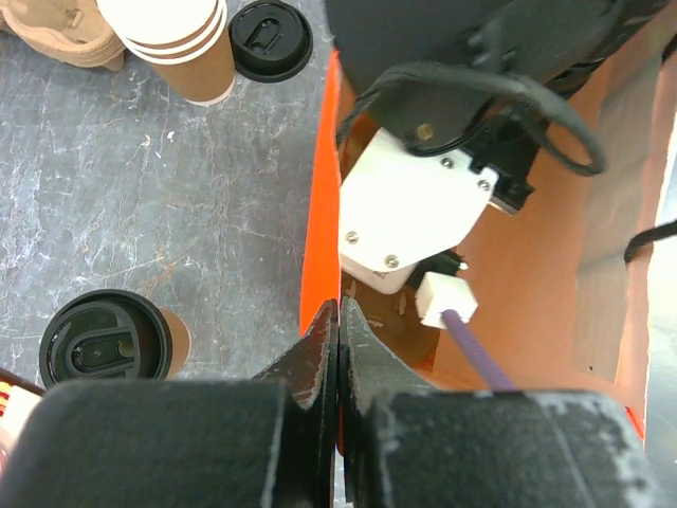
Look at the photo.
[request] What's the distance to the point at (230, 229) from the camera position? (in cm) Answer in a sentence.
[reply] Along the camera's viewing axis, the point at (230, 229) is 39.6 centimetres out.
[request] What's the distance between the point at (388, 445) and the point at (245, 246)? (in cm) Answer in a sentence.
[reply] The distance of the point at (388, 445) from the point at (245, 246) is about 37.5 centimetres.
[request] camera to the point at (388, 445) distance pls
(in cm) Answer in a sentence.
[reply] In camera coordinates, the point at (388, 445) has a depth of 3.2 centimetres.
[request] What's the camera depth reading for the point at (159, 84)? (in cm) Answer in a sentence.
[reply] The estimated depth of the point at (159, 84) from the camera is 41.8 centimetres.
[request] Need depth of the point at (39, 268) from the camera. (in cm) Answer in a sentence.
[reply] In camera coordinates, the point at (39, 268) has a depth of 38.6 centimetres.
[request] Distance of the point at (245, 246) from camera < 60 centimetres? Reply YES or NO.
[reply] YES
